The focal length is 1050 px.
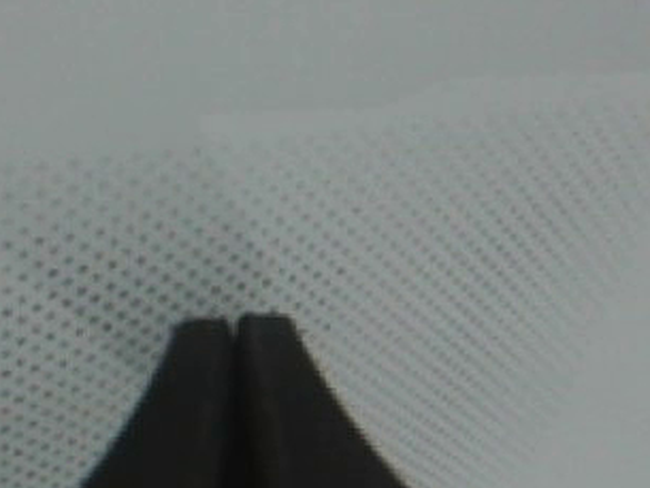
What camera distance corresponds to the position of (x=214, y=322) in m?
0.117

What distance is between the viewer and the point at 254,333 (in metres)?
0.112

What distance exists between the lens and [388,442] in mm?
162

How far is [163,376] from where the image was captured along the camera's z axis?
0.338 feet
